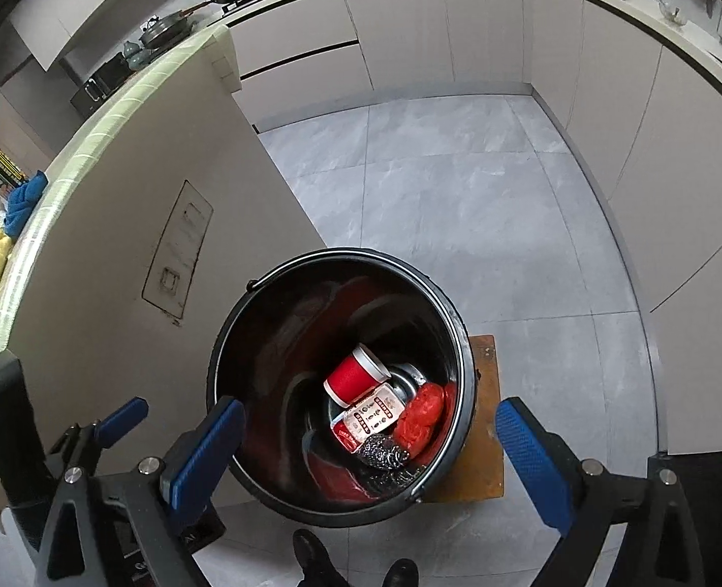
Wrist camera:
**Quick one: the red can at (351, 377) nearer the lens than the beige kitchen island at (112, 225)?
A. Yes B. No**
B

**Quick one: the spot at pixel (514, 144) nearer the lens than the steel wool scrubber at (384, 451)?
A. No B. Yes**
A

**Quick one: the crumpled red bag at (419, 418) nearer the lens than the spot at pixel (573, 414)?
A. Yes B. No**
A

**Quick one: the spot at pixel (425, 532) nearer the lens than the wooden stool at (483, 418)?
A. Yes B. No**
B

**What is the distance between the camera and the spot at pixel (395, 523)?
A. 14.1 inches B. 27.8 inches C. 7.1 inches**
B

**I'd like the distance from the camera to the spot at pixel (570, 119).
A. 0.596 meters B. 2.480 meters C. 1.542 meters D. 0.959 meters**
D

